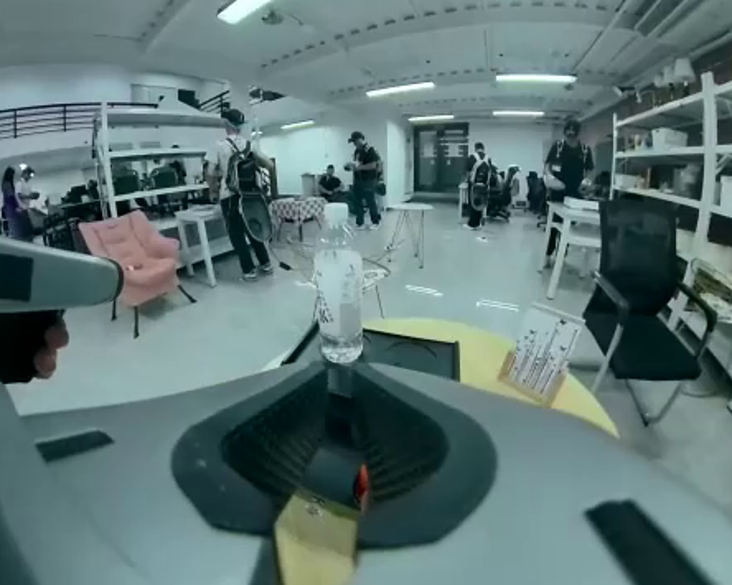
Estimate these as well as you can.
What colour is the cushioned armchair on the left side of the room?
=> Pink
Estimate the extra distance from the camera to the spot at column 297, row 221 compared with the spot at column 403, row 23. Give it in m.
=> 1.64
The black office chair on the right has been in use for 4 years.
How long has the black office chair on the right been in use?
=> 4 years
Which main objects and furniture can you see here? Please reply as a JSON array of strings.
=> ["plastic bottle", "round table", "black tray", "printed card on a stand", "armchair", "office chair", "shelving units", "white tables", "people", "ceiling lights"]
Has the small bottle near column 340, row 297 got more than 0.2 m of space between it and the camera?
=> yes
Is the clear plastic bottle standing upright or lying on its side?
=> Upright
